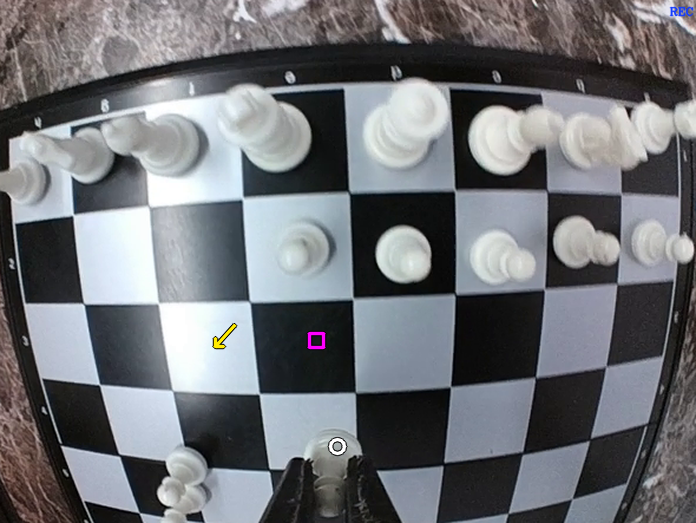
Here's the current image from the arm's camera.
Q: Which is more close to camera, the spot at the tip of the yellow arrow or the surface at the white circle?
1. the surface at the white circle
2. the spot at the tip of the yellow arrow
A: 1.
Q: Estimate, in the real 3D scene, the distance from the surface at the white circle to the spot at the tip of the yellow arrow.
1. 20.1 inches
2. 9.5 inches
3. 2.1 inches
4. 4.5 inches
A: 3.
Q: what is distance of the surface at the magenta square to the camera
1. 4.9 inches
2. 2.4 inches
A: 1.
